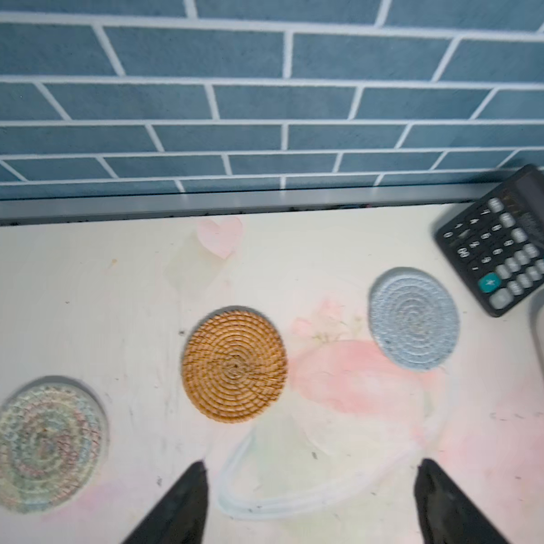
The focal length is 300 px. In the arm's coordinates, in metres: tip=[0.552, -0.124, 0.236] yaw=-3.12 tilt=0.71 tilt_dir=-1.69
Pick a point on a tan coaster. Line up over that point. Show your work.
Tan coaster: pixel (235, 352)
Spot straight below the gripper: (282, 404)
Error right in the image: about -0.049 m
Error up in the image: about 0.049 m
Image right, in the arm's axes = (cos(yaw), sin(yaw)) = (cos(-3.12), sin(-3.12)) = (-1.000, -0.022)
Image up, in the arm's axes = (-sin(yaw), cos(yaw)) = (0.022, -1.000)
Move = error right * image right + error up * image up = -0.049 * (-1.000, -0.022) + 0.049 * (0.022, -1.000) = (0.050, -0.048) m
Goal = tip + move = (0.552, -0.124) + (0.050, -0.048) = (0.602, -0.172) m
Length of the move = sqrt(0.050^2 + (-0.048)^2) = 0.069 m
Lined up before moving (within 0.02 m)? 0.069 >= 0.02, so no
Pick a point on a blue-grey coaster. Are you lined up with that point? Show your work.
Blue-grey coaster: pixel (414, 322)
Spot straight below the gripper: (282, 404)
Error right in the image: about 0.149 m
Error up in the image: about 0.081 m
Image right, in the arm's axes = (cos(yaw), sin(yaw)) = (cos(-3.12), sin(-3.12)) = (-1.000, -0.022)
Image up, in the arm's axes = (-sin(yaw), cos(yaw)) = (0.022, -1.000)
Move = error right * image right + error up * image up = 0.149 * (-1.000, -0.022) + 0.081 * (0.022, -1.000) = (-0.147, -0.084) m
Goal = tip + move = (0.552, -0.124) + (-0.147, -0.084) = (0.405, -0.208) m
Length of the move = sqrt((-0.147)^2 + (-0.084)^2) = 0.169 m
Lined up (within 0.02 m)? 0.169 >= 0.02, so no
